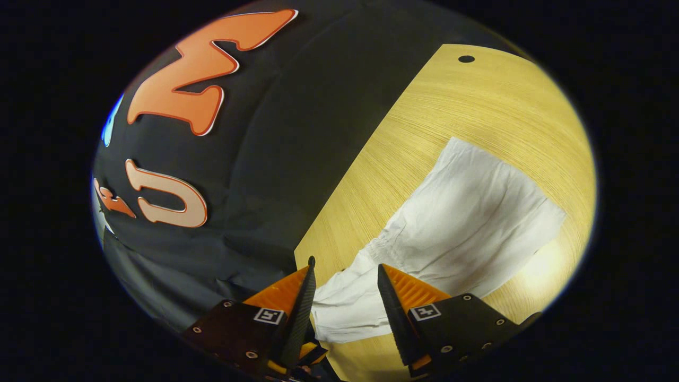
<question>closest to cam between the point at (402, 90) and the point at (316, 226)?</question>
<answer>the point at (402, 90)</answer>
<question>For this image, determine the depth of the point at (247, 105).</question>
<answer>about 9.7 in</answer>
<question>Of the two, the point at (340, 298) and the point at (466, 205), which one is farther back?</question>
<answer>the point at (340, 298)</answer>
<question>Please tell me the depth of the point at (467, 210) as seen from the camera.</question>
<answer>about 7.7 in</answer>
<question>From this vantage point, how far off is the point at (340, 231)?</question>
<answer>about 18.6 in</answer>
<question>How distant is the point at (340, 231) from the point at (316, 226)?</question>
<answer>about 6.3 in</answer>
